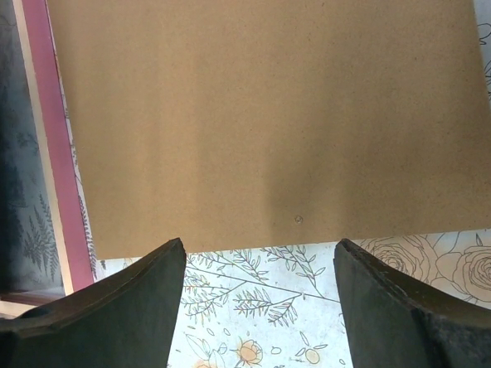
Q: Tool tip moves 20 cm along its heading. Still short of the brown backing board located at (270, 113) afterwards? Answer yes or no.
A: no
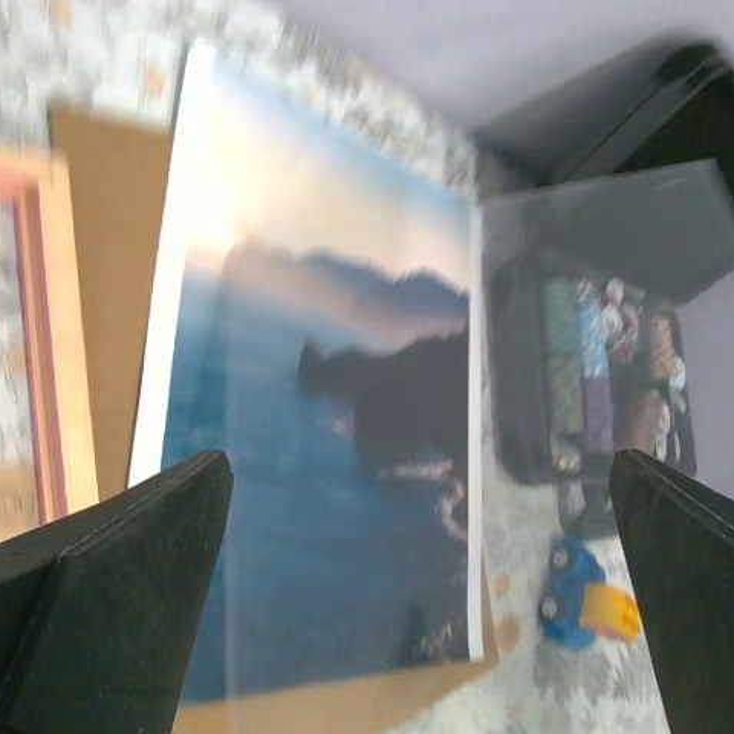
Q: Tool tip moves 49 cm along its heading. Still short of the brown backing board located at (116, 152) afterwards? Answer yes or no.
A: no
